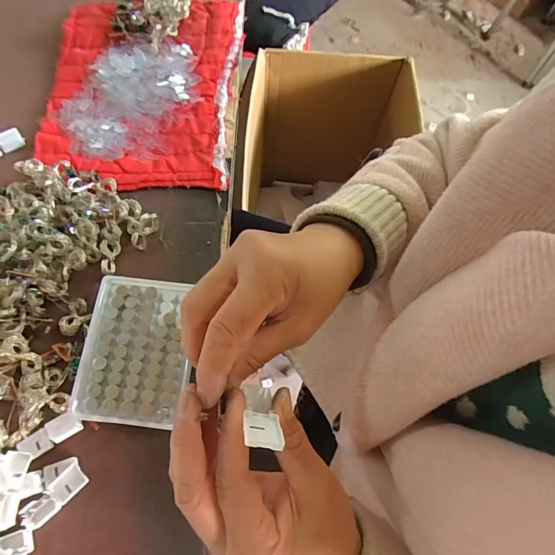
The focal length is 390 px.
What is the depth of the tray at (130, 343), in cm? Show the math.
Edges: (130, 277), (130, 425)
Actual size ≈ 13.4 cm
Apparent size = 425 - 277 = 148 px
Depth = focal length * actual size / apparent size = 390 * 13.4 / 148 = 35.3 cm
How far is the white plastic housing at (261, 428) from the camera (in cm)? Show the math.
Edges: (270, 411), (270, 450)
Actual size ≈ 2.0 cm
Apparent size = 450 - 411 = 39 px
Depth = focal length * actual size / apparent size = 390 * 2.0 / 39 = 20.0 cm
